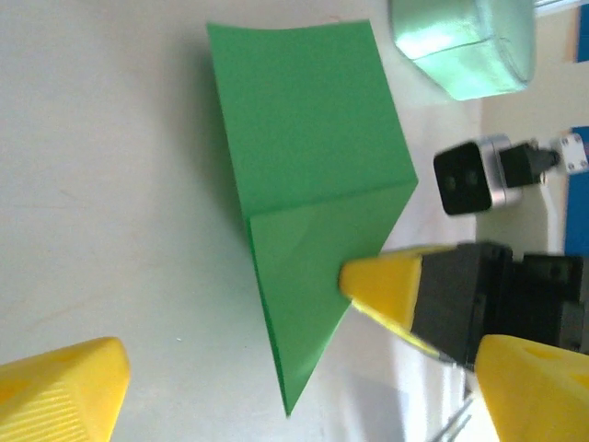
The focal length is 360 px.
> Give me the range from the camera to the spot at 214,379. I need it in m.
Approximately 0.221 metres.
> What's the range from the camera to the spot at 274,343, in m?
Around 0.170 metres.
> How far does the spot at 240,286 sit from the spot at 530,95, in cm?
Best guess: 66.1 centimetres.
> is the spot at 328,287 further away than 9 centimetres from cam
yes
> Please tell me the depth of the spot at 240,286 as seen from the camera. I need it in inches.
9.2 inches or so.
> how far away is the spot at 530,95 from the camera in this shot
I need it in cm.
Close to 63.5 centimetres.
